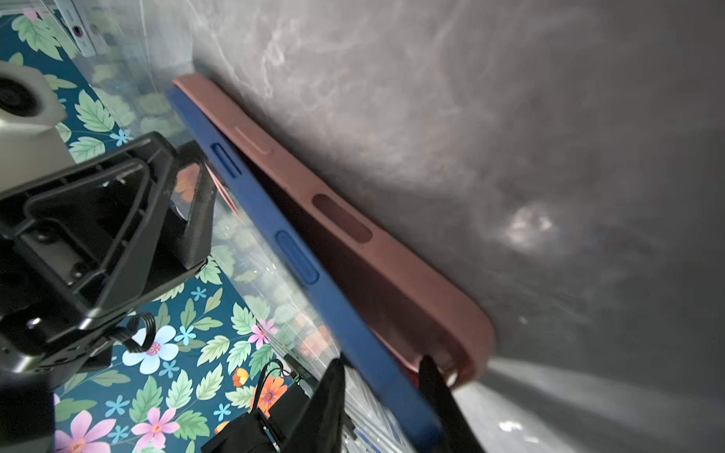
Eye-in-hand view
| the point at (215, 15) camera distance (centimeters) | 8.3 |
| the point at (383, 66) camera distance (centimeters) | 5.0 |
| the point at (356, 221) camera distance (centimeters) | 7.5 |
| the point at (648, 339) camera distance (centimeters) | 4.1 |
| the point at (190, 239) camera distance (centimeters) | 16.9 |
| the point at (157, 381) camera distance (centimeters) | 58.8 |
